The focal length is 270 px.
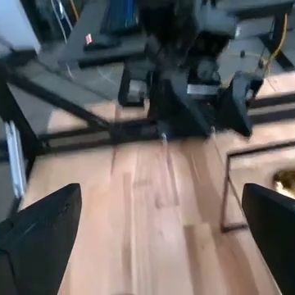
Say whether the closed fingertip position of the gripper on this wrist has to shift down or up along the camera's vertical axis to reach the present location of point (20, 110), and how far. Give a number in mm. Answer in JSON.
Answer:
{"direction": "up", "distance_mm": 95}

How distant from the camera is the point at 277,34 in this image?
244.0cm

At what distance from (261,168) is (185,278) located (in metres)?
0.20

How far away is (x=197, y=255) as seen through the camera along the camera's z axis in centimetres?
41.1

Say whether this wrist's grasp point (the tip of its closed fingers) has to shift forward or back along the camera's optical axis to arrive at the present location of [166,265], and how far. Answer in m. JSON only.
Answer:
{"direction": "forward", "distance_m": 0.296}

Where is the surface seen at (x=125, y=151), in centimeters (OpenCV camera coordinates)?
(-5.0, 0.8, 60.3)

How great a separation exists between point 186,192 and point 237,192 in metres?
0.20

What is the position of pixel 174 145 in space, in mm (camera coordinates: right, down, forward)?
(60, -4, 591)

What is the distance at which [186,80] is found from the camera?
0.958 ft

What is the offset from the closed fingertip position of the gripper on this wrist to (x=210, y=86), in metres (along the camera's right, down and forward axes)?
(0.067, -0.093, 0.214)

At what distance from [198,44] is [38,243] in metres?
0.29

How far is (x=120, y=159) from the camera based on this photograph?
588 millimetres

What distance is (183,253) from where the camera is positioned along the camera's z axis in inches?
16.38

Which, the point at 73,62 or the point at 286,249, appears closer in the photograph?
the point at 286,249

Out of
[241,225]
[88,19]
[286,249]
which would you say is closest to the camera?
[286,249]

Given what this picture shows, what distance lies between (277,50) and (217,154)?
230.3 cm

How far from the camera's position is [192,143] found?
1.926 ft

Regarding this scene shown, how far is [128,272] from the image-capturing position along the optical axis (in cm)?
40.7

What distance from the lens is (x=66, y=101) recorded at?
1.796 feet

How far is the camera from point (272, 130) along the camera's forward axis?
1.895 ft

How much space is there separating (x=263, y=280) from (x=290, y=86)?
0.50 meters

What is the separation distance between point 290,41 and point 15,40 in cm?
310.8

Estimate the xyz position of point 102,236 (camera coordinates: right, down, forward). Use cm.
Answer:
(-7.8, 15.4, 45.8)

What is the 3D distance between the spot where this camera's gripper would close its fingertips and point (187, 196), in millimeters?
394

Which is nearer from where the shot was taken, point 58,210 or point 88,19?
point 58,210

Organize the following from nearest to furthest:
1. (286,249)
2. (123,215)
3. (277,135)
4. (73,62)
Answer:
(286,249) → (123,215) → (277,135) → (73,62)

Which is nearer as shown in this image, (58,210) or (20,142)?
(58,210)
